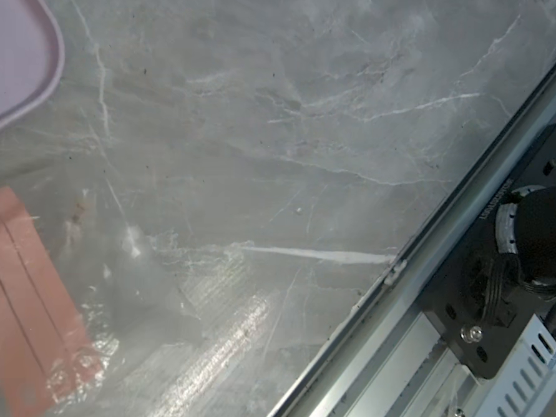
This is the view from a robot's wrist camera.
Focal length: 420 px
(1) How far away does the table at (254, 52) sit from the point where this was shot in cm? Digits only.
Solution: 26.9
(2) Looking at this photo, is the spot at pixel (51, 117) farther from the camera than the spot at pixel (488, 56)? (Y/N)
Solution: N
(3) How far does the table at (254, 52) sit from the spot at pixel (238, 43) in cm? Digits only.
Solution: 1.2
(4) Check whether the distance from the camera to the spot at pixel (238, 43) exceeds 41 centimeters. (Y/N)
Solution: N
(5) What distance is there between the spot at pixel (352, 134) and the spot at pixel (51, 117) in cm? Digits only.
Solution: 18.9
